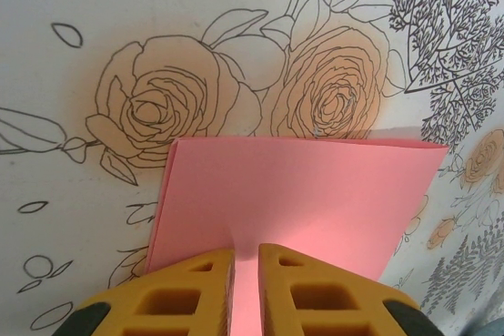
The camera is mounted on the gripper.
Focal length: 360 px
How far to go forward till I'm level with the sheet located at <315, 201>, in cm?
It's 1.2 cm.
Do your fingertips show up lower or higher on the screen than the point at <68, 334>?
The fingertips are higher in the picture.
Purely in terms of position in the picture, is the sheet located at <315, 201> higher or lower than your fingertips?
The sheet located at <315, 201> is higher in the picture.
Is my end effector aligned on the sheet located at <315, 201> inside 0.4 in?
No
